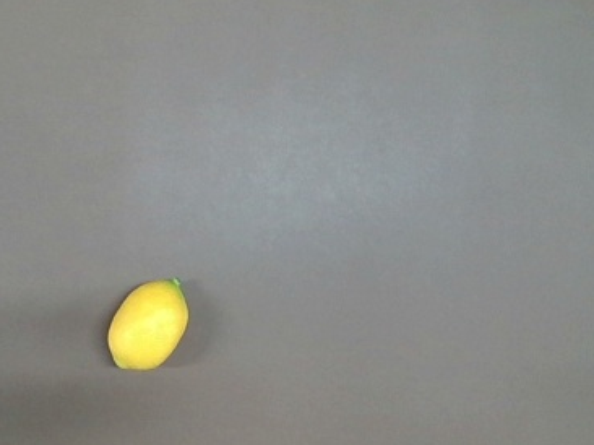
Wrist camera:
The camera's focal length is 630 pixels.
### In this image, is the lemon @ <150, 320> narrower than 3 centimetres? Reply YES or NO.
NO

